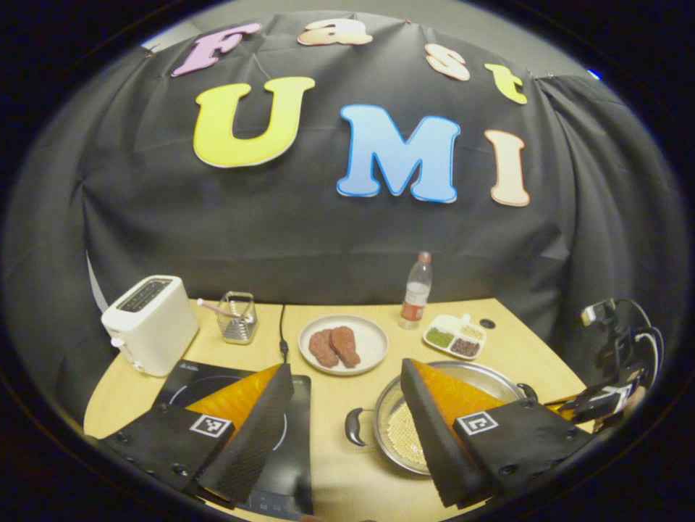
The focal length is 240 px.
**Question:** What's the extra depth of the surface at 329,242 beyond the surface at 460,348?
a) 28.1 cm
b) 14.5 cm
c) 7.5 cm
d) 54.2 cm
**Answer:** b

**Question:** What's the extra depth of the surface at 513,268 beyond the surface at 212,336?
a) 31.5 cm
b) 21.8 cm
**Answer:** b

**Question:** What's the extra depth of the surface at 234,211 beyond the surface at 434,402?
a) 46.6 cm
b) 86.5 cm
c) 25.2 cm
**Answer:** a

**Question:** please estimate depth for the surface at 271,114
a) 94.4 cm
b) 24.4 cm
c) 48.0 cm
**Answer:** c

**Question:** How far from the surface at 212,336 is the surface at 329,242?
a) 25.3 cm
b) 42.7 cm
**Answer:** b

